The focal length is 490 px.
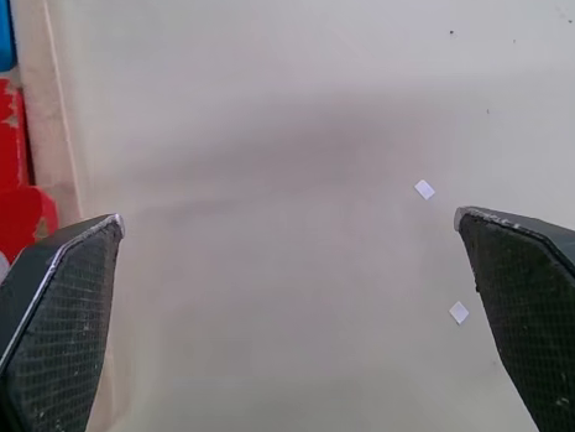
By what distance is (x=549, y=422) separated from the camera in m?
0.08

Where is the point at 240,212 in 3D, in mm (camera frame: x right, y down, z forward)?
(-12, -1, 120)

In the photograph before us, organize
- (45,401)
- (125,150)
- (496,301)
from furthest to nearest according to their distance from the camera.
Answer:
(125,150) → (496,301) → (45,401)

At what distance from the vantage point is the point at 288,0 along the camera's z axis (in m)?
0.14

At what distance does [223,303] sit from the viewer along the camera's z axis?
112 mm

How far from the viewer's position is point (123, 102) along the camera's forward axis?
0.402 feet

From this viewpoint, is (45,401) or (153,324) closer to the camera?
(45,401)

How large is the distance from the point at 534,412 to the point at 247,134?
86 mm

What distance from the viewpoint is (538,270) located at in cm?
7.8

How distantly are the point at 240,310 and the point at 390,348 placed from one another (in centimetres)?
3.5

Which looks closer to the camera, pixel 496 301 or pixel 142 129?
pixel 496 301

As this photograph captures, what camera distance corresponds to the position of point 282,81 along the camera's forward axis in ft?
0.45

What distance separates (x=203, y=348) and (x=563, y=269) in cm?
7.1

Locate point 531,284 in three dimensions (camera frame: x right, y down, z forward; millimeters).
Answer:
(38, 11, 80)

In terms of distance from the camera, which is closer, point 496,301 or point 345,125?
point 496,301

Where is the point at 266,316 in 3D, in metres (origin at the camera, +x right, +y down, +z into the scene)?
(-0.005, 0.023, 0.113)

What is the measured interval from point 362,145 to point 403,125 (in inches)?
0.56

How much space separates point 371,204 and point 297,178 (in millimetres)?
20

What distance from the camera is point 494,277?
0.302 feet

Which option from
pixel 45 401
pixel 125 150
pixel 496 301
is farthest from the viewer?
pixel 125 150

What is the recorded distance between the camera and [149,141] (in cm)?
12.1

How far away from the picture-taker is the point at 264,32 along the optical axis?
13.9cm

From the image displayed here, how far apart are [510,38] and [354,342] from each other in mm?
112
